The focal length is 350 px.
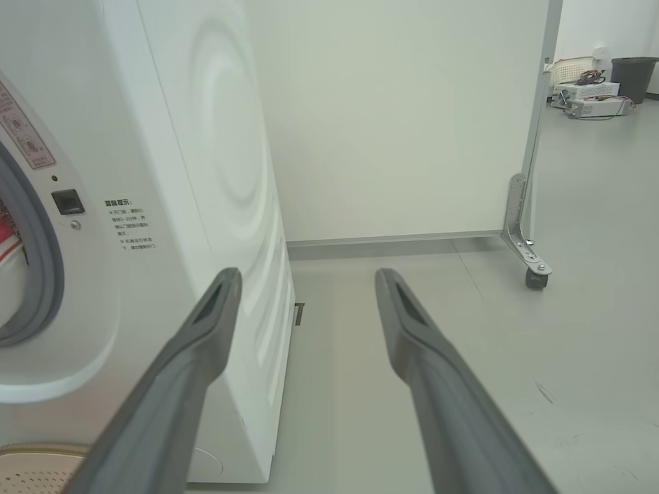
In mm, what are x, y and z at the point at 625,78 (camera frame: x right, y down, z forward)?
(2373, -1351, 2990)

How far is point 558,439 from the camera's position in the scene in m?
0.551

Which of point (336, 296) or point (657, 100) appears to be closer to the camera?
point (336, 296)

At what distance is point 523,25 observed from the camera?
0.788 metres

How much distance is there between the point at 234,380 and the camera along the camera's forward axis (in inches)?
15.08

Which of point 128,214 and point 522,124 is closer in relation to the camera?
point 128,214

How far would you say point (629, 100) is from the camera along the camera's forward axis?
276.5 centimetres

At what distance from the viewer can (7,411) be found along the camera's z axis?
0.393 metres

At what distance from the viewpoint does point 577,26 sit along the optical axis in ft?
10.072

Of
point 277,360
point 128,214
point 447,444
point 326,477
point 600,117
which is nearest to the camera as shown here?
point 447,444

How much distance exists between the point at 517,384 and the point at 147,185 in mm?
697

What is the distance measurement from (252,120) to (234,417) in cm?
46.2

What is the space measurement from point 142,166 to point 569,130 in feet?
8.956

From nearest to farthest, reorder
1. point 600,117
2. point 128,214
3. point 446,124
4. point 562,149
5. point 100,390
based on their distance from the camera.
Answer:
point 128,214 < point 100,390 < point 446,124 < point 562,149 < point 600,117

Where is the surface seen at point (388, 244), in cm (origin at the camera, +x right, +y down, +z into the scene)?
(18.9, -1.0, 118.3)

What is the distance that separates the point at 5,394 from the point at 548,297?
1.068 metres

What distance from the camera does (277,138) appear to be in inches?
35.14

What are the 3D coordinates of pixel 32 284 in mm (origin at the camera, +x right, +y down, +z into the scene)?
(-309, 37, 319)

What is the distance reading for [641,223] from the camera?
1141 millimetres

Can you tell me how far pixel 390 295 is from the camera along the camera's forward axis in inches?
4.10

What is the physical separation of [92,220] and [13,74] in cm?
11.9

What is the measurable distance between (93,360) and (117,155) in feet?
0.857
